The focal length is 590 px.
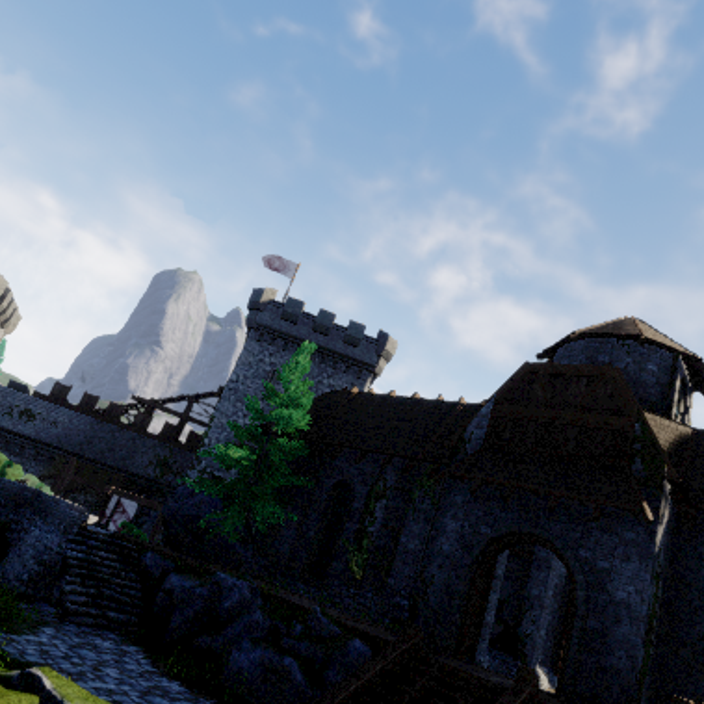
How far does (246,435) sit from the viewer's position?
80.8 ft

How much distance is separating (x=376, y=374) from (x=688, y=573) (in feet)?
102

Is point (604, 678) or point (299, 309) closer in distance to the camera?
point (604, 678)

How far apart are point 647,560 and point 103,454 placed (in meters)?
38.0

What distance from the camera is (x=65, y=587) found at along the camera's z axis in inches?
666

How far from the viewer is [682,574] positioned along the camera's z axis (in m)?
16.5

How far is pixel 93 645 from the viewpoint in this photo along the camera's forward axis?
14623mm

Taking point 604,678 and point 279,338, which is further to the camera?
point 279,338

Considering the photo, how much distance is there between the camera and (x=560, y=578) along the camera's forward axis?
82.9ft

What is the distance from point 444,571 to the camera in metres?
17.5

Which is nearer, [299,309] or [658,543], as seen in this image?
[658,543]

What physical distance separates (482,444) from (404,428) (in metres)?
6.60

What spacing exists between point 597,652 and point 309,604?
27.2ft

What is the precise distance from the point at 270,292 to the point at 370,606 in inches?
1151

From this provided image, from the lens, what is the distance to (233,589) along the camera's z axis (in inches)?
652

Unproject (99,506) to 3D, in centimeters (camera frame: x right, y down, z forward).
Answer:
(-1715, 1067, 4302)

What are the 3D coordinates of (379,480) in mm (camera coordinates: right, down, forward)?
(1241, 5131, 23809)

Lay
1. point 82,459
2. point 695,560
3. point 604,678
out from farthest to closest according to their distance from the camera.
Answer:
point 82,459 > point 695,560 > point 604,678

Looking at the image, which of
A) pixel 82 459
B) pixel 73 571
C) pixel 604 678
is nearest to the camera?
pixel 604 678

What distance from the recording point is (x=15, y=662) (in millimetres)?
11701

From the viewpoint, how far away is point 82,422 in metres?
43.7

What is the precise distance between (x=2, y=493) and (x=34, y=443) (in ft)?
78.6

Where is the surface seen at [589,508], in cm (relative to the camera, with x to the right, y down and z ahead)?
(660, 431, 1592)
